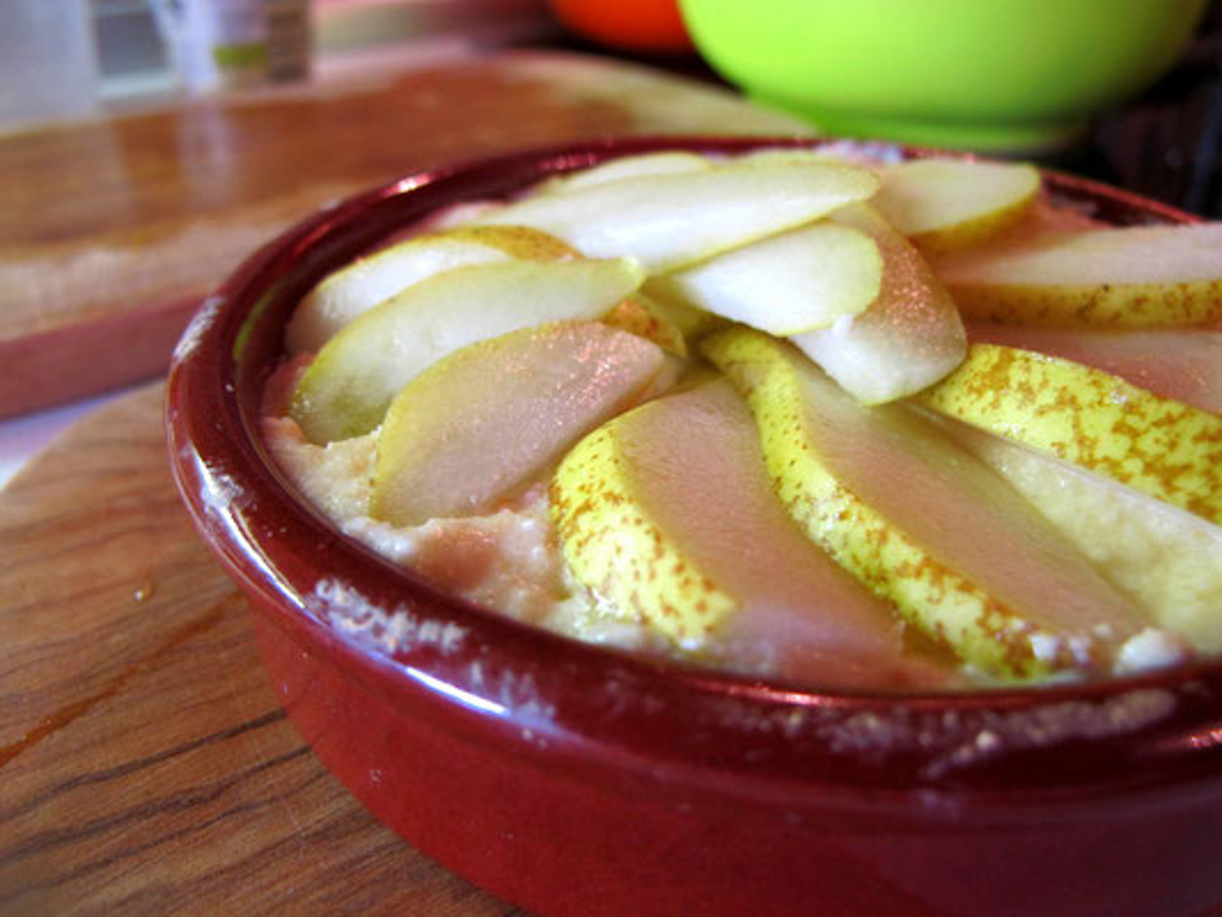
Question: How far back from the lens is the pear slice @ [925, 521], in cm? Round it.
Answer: approx. 21cm

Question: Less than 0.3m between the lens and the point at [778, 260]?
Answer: yep

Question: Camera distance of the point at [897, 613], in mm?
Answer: approx. 202mm

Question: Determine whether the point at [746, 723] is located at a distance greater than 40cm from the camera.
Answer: nope

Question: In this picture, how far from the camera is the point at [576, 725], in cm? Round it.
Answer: approx. 18cm

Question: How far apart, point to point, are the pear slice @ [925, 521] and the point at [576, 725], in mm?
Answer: approx. 56mm

